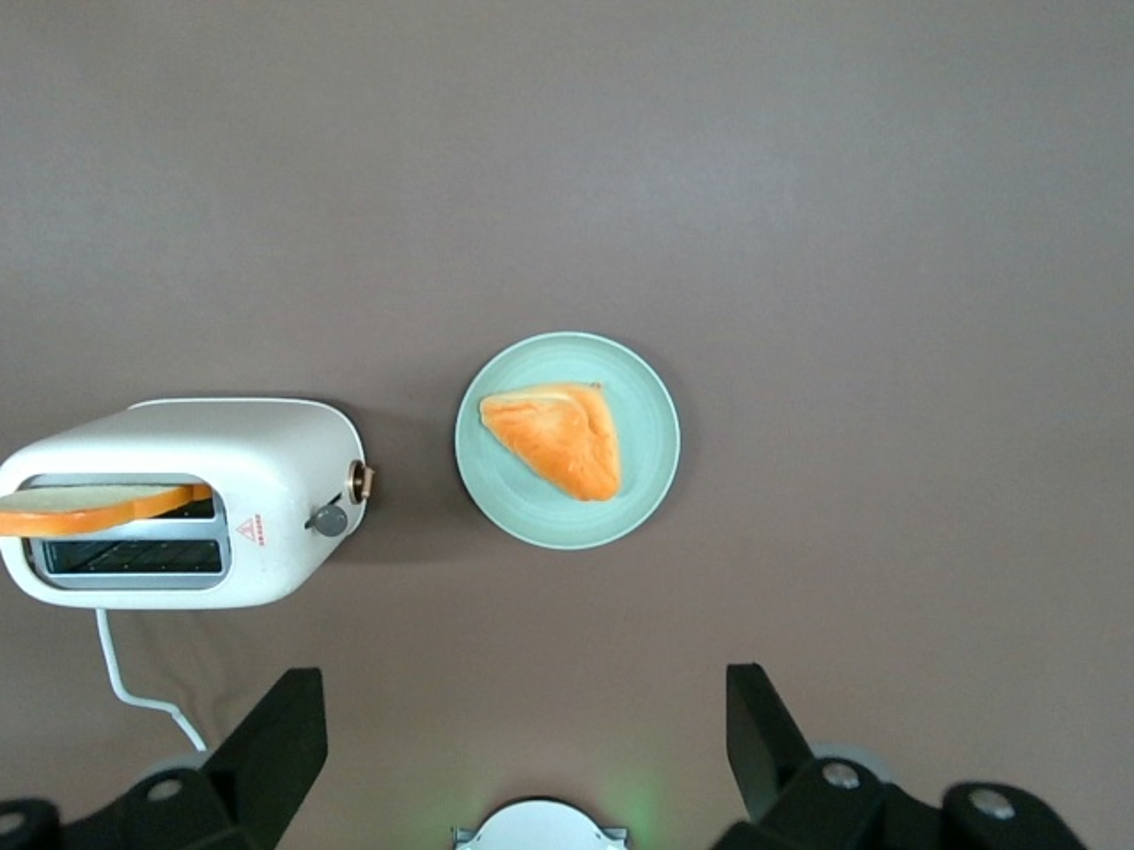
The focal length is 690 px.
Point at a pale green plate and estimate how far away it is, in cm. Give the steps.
Position in the image: (514, 496)
Endpoints: (456, 440), (679, 440)
Apparent size = 679 − 456 = 223 px
Physical size ≈ 20.0 cm
Distance = focal length × physical size / apparent size = 690 × 20.0 / 223 = 61.9 cm
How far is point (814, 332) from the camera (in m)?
0.610
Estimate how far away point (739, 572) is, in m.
0.663
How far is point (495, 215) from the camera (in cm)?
58.7
